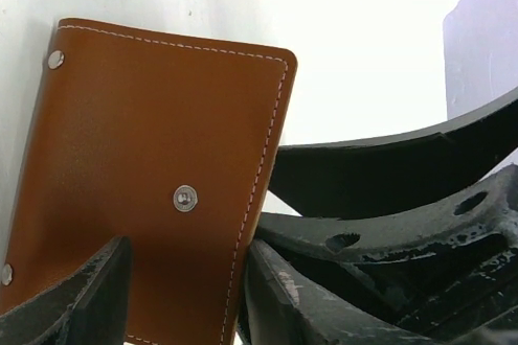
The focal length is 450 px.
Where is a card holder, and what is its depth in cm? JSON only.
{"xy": [162, 105], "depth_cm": 13.8}
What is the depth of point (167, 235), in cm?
13.8
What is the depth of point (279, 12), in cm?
27.5
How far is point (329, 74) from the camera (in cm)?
32.5
